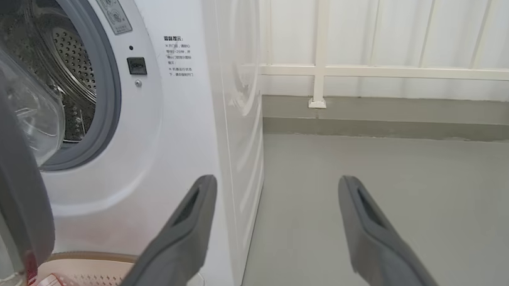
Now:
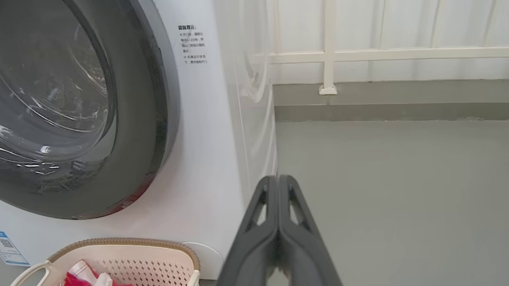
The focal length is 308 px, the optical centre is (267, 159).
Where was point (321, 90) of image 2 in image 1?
[310, 103]
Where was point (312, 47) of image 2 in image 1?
[303, 60]
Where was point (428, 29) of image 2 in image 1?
[417, 49]
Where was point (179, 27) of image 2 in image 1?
[165, 37]
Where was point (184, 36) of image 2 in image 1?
[170, 47]
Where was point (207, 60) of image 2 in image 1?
[193, 73]
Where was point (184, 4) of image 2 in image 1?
[172, 16]
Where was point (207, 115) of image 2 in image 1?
[191, 130]
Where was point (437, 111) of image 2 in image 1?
[424, 130]
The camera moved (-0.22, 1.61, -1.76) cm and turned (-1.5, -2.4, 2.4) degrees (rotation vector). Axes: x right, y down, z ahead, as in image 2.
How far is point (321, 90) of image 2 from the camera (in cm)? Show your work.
Same point in image 1: (310, 103)
Lens distortion: small
Corrected for the turn = (310, 103) rotated by (1.5, 2.4, -2.4) degrees = (321, 92)
Disparity in y = 92 - 90 = 2 px, too small to triangulate
Depth ~ 139.2 cm
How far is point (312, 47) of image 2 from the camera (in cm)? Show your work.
Same point in image 1: (303, 60)
Lens distortion: small
Corrected for the turn = (303, 60) rotated by (1.5, 2.4, -2.4) degrees = (312, 49)
Disparity in y = 49 - 47 = 2 px, too small to triangulate
Depth ~ 142.9 cm
